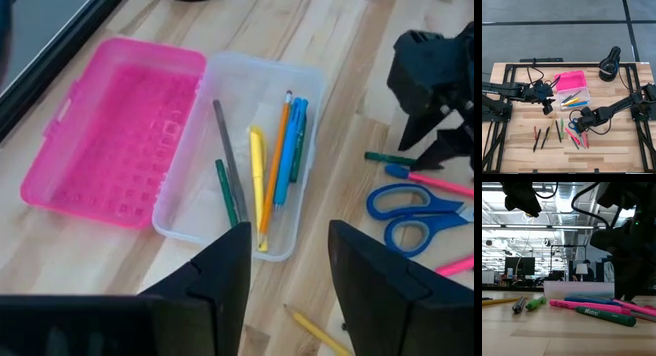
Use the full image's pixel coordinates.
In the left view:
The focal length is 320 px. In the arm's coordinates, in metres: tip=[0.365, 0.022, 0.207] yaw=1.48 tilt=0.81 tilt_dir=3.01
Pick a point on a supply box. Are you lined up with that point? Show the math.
Supply box: at (240, 157)
Going straight down, the gripper lands at: (263, 302)
Gap right in the image ≈ -0.027 m
Gap up in the image ≈ 0.148 m
Image right, in the arm's axes = (cos(yaw), sin(yaw)) = (cos(1.48), sin(1.48)) = (0.091, 0.996)
Image up, in the arm's axes = (-sin(yaw), cos(yaw)) = (-0.996, 0.091)
Move = gap right × image right + gap up × image up = -0.027 × (0.091, 0.996) + 0.148 × (-0.996, 0.091) = (-0.150, -0.013) m
New position = tip + move = (0.365, 0.022) + (-0.150, -0.013) = (0.215, 0.009) m
Length of the move = √((-0.150)² + (-0.013)²) = 0.151 m
Lined up (within 0.02 m)? 0.151 ≥ 0.02, so no
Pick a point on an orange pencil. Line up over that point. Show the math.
Orange pencil: at (273, 168)
Going straight down, the gripper lands at: (263, 302)
Gap right in the image ≈ 0.009 m
Gap up in the image ≈ 0.129 m
Image right, in the arm's axes = (cos(yaw), sin(yaw)) = (cos(1.48), sin(1.48)) = (0.091, 0.996)
Image up, in the arm's axes = (-sin(yaw), cos(yaw)) = (-0.996, 0.091)
Move = gap right × image right + gap up × image up = 0.009 × (0.091, 0.996) + 0.129 × (-0.996, 0.091) = (-0.128, 0.021) m
New position = tip + move = (0.365, 0.022) + (-0.128, 0.021) = (0.237, 0.043) m
Length of the move = √((-0.128)² + 0.021²) = 0.130 m
Lined up already (within 0.02 m)? 0.130 ≥ 0.02, so no
